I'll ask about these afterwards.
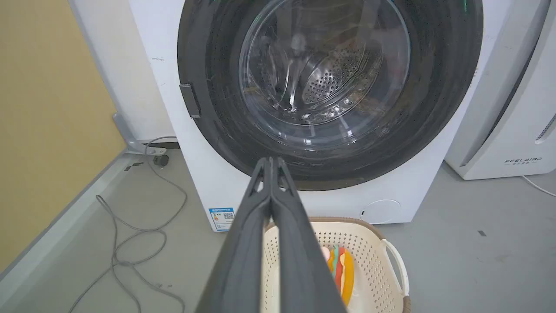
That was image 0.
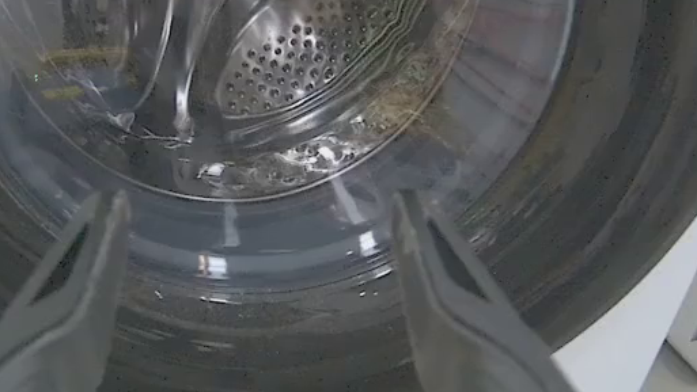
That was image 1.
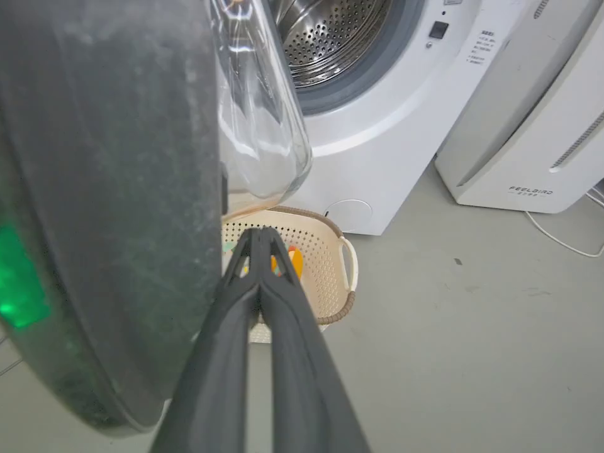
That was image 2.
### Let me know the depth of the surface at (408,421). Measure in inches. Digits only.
21.6

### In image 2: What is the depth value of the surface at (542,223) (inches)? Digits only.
40.4

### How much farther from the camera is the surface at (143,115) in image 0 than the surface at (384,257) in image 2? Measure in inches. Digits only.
8.8

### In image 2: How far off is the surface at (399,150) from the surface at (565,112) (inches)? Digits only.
18.4

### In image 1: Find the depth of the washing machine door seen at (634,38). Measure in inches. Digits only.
13.5

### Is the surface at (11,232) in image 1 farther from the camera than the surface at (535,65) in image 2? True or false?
false

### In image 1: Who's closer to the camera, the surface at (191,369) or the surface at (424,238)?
surface at (424,238)

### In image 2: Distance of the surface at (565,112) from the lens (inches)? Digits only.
29.3

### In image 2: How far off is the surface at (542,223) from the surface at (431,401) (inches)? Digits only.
29.8

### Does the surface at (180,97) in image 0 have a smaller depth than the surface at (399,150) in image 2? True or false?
true

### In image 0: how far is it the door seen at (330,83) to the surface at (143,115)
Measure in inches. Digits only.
37.6

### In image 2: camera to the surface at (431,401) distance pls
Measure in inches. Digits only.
22.9

